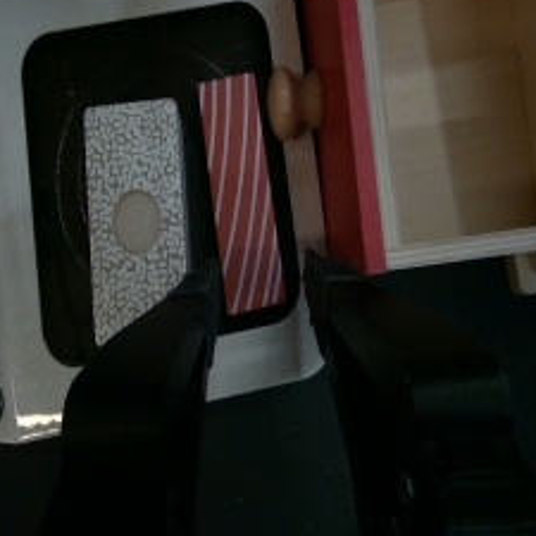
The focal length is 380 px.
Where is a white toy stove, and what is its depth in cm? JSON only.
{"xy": [22, 213], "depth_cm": 16.8}
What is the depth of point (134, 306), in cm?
15.2
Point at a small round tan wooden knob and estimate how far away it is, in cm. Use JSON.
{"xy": [294, 98], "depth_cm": 15.9}
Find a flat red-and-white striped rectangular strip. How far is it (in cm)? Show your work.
Pixel: (241, 194)
Edge pixels: (214, 198), (270, 190)
Size in pixels = √((270 − 214)² + (198 − 190)²) = 57 px
Actual size ≈ 2.5 cm
Distance = focal length × actual size ÷ size in pixels = 380 × 2.5 ÷ 57 = 16.7 cm
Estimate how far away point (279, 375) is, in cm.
16.5
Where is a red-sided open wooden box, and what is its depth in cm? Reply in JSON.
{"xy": [439, 106], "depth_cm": 20.1}
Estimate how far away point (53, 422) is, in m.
0.16
